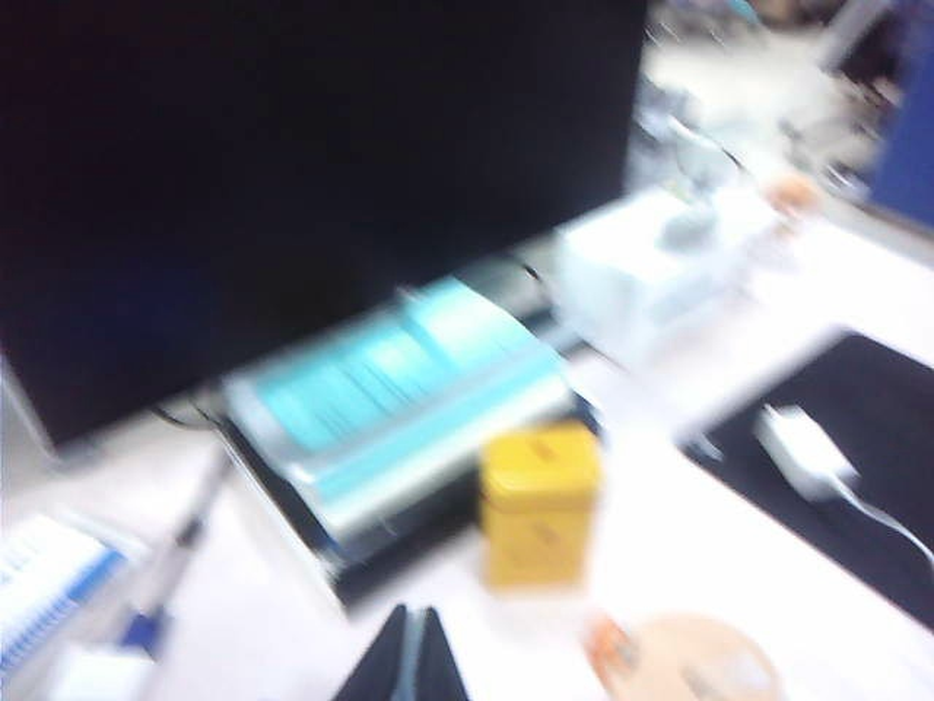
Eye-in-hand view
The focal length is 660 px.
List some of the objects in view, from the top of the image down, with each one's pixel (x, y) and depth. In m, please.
black monitor: [190, 193]; 0.385 m
small orange object: [794, 193]; 0.855 m
white box: [622, 291]; 0.702 m
black mat: [876, 402]; 0.697 m
white adapter: [801, 450]; 0.604 m
yellow box: [540, 487]; 0.448 m
small orange object: [610, 652]; 0.406 m
round wooden coaster: [670, 657]; 0.408 m

